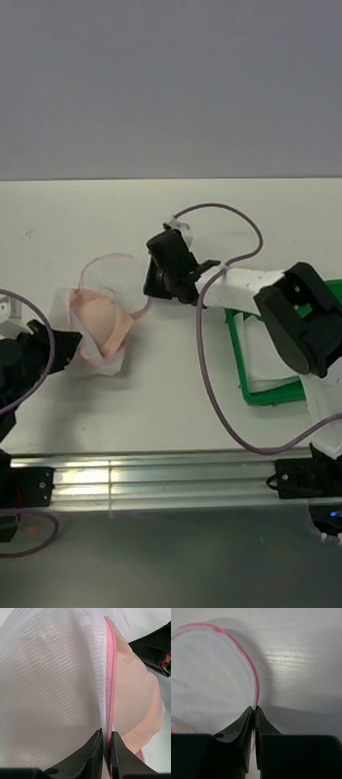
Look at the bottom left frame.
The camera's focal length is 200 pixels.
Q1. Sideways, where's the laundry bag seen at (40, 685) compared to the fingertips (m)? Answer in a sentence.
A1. The left-right offset of the laundry bag seen at (40, 685) with respect to the end effector is 0.049 m to the left.

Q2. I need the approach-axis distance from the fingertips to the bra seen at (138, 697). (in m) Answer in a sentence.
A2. In the pointing direction, the distance still to close between the jaws and the bra seen at (138, 697) is 0.046 m.

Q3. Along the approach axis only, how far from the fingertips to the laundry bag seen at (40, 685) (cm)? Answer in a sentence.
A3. The approach-axis offset between the TCP and the laundry bag seen at (40, 685) is 2.4 cm.

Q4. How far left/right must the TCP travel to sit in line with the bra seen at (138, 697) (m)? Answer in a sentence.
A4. Compared with the fingertips, the bra seen at (138, 697) sits off to the side by 0.027 m to the right.

